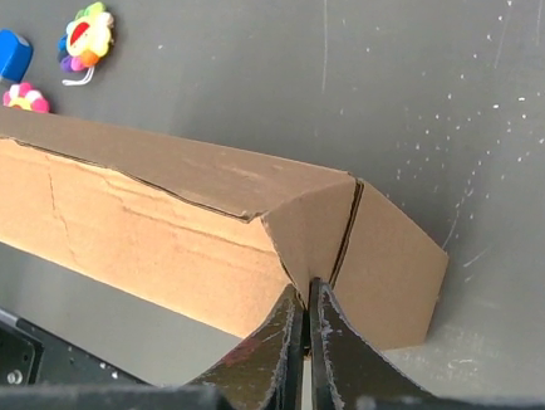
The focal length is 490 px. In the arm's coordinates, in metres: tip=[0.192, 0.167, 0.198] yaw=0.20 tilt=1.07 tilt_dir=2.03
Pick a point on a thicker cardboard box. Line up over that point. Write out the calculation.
Thicker cardboard box: at (200, 228)
Spot straight below the gripper: (378, 293)
Error right in the image ≈ -0.043 m
Error up in the image ≈ 0.022 m
Image right, in the arm's axes = (cos(yaw), sin(yaw)) = (cos(0.20), sin(0.20)) = (0.980, 0.199)
Image up, in the arm's axes = (-sin(yaw), cos(yaw)) = (-0.199, 0.980)
Move = error right × image right + error up × image up = -0.043 × (0.980, 0.199) + 0.022 × (-0.199, 0.980) = (-0.047, 0.013) m
New position = tip + move = (0.192, 0.167) + (-0.047, 0.013) = (0.145, 0.180) m
Distance to move = √((-0.047)² + 0.013²) = 0.049 m
Already lined up (within 0.02 m)? 0.049 ≥ 0.02, so no
